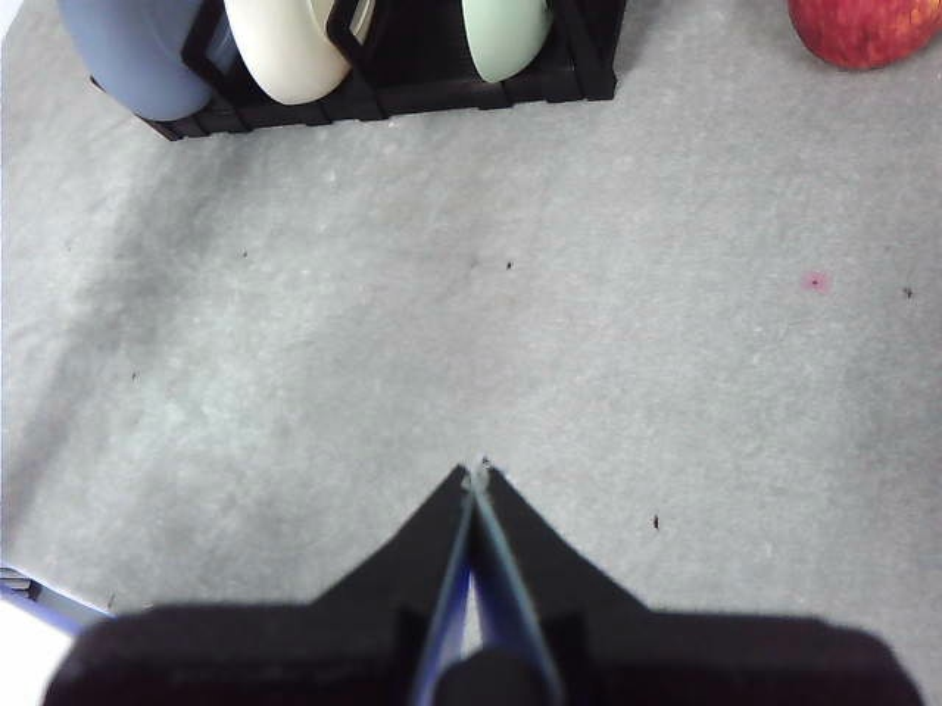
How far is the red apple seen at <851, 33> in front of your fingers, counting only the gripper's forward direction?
232 mm.
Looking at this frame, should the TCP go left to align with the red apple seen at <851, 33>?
no
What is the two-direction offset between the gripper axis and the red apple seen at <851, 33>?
Right by 168 mm / up by 98 mm.
